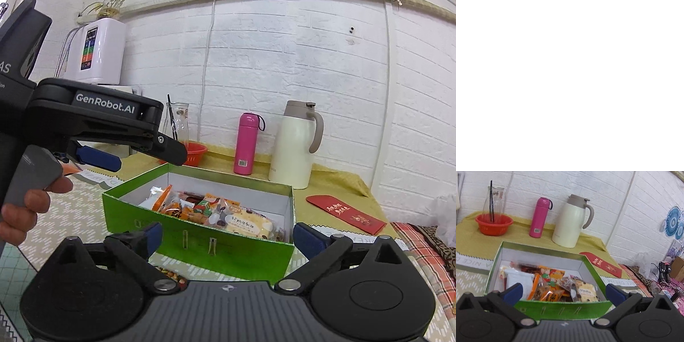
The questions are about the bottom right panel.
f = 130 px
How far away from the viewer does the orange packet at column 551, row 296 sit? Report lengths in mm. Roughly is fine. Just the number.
242
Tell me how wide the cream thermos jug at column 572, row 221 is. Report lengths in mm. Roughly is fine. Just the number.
144
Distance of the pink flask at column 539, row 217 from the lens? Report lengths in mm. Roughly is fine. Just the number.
584
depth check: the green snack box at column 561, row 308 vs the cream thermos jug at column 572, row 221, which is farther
cream thermos jug
